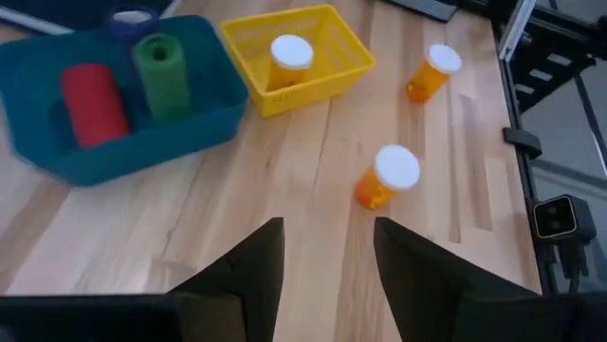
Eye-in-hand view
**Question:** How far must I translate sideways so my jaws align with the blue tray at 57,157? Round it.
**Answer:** left 20 centimeters

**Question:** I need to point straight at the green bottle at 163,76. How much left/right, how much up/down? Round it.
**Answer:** left 12 centimeters and up 5 centimeters

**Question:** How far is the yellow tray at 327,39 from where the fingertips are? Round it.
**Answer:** 36 centimeters

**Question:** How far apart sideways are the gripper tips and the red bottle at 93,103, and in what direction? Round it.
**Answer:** left 21 centimeters

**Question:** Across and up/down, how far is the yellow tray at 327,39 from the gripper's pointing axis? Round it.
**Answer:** right 2 centimeters and up 8 centimeters

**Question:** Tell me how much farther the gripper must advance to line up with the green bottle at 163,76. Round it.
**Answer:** 16 centimeters

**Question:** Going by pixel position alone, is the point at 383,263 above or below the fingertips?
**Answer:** below

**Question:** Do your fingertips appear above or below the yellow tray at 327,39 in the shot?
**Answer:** below

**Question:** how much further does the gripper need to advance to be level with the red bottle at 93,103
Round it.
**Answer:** 19 centimeters

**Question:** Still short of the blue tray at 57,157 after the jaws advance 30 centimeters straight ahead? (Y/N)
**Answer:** N

